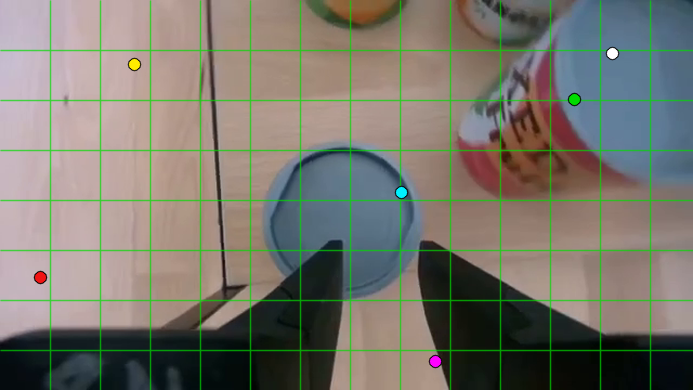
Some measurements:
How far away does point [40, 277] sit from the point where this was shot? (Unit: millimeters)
216 millimetres
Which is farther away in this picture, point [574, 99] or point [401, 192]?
point [401, 192]
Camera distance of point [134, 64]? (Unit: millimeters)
228 millimetres
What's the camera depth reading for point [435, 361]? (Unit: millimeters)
218 millimetres
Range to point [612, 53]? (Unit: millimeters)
108 millimetres
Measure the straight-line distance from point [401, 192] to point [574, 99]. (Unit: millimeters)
70 millimetres
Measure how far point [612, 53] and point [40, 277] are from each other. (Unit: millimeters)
306 millimetres
